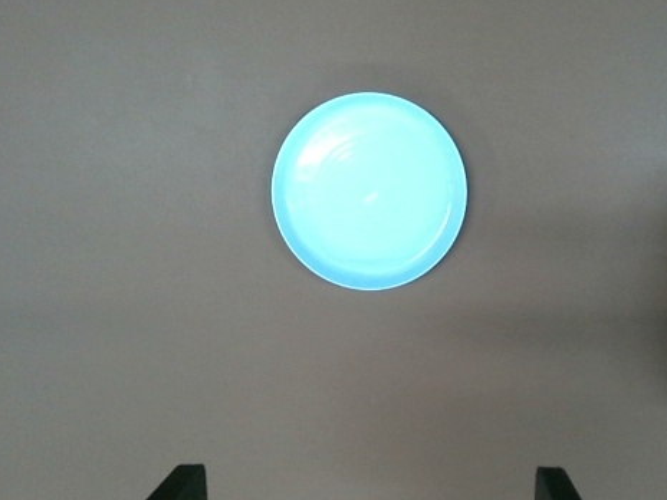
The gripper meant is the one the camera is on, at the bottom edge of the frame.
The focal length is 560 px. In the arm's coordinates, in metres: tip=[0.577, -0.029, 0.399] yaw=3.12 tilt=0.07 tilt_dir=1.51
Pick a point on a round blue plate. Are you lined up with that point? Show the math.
Round blue plate: at (370, 187)
Spot straight below the gripper: (396, 288)
Offset right in the image ≈ -0.023 m
Offset up in the image ≈ 0.099 m
Image right, in the arm's axes = (cos(yaw), sin(yaw)) = (cos(3.12), sin(3.12)) = (-1.000, 0.022)
Image up, in the arm's axes = (-sin(yaw), cos(yaw)) = (-0.022, -1.000)
Move = offset right × image right + offset up × image up = -0.023 × (-1.000, 0.022) + 0.099 × (-0.022, -1.000) = (0.021, -0.100) m
Goal = tip + move = (0.577, -0.029) + (0.021, -0.100) = (0.598, -0.129) m
Distance to move = √(0.021² + (-0.100)²) = 0.102 m
Lined up (within 0.02 m)? 0.102 ≥ 0.02, so no
